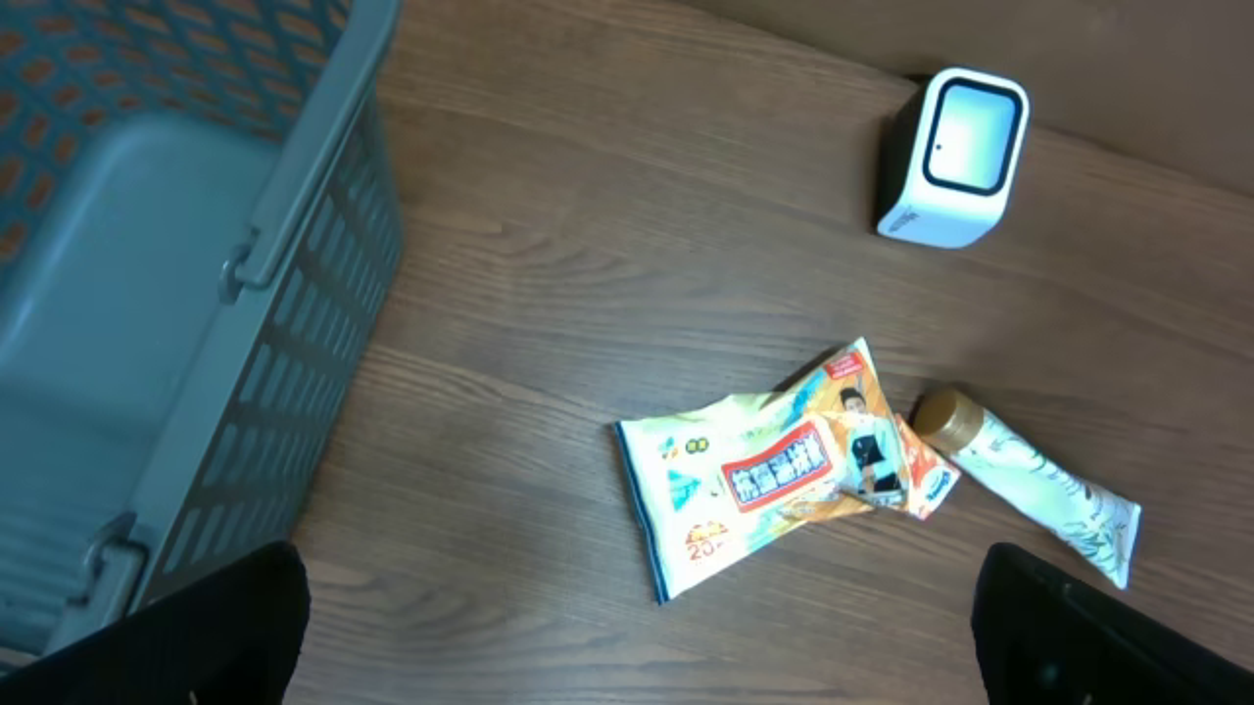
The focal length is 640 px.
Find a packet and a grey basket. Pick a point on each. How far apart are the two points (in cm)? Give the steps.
Packet: at (751, 467), depth ≈ 47.5 cm
Grey basket: at (202, 216), depth ≈ 46.2 cm
Offset in the image plane ≈ 44.4 cm
Depth offset = 47.5 - 46.2 = 1.3 cm
Total distance = √(offset in the image plane² + depth offset²) = √(44.4² + 1.3²) = 44.4 cm
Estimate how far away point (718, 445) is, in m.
0.481
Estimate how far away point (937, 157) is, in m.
0.504
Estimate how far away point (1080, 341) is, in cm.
57.5
